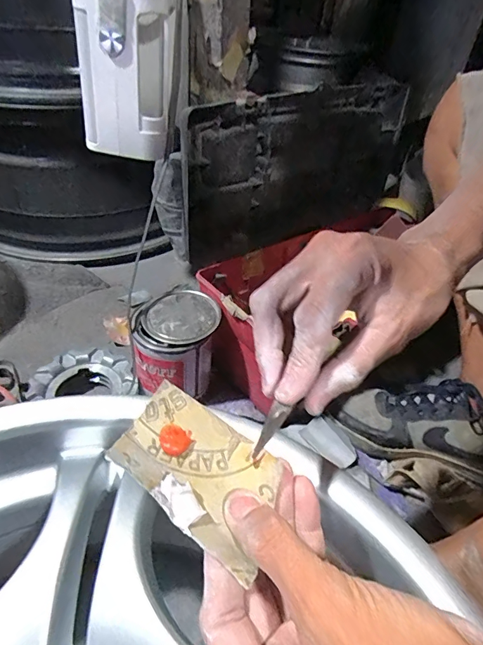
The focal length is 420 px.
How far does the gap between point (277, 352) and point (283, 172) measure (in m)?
0.436

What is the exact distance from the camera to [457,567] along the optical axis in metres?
0.212

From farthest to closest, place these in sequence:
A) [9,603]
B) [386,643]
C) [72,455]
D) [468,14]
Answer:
[468,14], [72,455], [9,603], [386,643]

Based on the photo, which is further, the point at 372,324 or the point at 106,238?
the point at 106,238

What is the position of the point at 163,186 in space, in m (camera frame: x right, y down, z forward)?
(-0.138, -0.240, 0.738)

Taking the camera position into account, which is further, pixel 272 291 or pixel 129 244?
pixel 129 244

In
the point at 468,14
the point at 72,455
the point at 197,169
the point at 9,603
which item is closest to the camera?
the point at 9,603

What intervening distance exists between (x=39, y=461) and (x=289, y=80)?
47.00 inches

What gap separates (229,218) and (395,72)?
862mm

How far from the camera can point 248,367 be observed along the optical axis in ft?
1.853

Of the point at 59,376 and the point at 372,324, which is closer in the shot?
the point at 372,324

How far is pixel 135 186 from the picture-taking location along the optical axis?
769 millimetres

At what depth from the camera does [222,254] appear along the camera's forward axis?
621 millimetres

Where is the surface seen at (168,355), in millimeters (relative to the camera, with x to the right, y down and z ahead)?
(-87, 39, 500)

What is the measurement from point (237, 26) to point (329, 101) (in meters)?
0.183

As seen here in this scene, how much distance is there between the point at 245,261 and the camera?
619 mm

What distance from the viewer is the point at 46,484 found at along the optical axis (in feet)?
1.000

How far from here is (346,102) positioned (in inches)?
24.31

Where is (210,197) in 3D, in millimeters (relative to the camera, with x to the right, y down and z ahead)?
(-40, -161, 540)

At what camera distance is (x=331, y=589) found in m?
0.155

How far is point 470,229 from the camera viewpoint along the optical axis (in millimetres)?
273

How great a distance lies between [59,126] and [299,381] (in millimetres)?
632

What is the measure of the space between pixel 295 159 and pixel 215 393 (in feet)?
1.187
